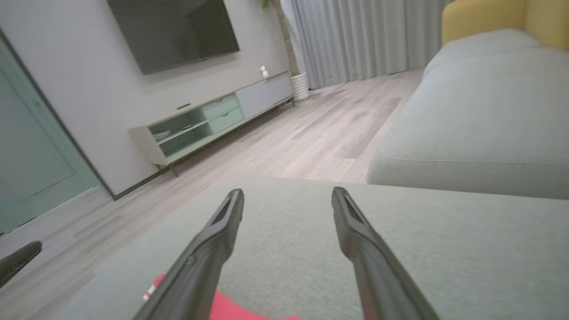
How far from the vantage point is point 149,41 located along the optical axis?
6.407 feet

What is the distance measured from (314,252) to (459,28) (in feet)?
9.132

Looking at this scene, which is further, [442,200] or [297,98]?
[297,98]

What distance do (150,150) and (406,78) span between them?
305.6 centimetres

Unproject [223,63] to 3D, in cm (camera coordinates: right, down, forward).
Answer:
(-74.2, -138.4, 264.5)

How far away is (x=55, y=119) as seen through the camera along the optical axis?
5.251 ft

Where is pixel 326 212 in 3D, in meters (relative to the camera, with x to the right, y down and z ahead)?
(0.067, 0.057, 0.358)

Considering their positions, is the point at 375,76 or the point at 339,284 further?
the point at 375,76

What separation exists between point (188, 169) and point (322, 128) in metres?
1.343

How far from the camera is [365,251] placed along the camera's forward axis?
75 mm

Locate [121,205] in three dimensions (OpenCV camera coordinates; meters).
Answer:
(-1.412, 0.238, 1.867)

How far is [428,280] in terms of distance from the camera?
0.211 metres

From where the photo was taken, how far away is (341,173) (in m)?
1.214

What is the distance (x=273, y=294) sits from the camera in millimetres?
253

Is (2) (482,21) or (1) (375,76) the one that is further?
(1) (375,76)

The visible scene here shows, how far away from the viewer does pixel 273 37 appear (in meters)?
3.203

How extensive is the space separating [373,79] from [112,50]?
3254mm

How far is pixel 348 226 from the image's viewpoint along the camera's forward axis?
0.278ft

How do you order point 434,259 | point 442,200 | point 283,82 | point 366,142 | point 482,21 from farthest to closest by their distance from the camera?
point 283,82 → point 482,21 → point 366,142 → point 442,200 → point 434,259

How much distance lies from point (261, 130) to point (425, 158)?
2.261 metres

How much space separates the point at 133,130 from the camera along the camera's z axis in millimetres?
1963

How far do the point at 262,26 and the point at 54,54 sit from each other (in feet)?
7.821

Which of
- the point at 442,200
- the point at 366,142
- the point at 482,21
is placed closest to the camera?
the point at 442,200
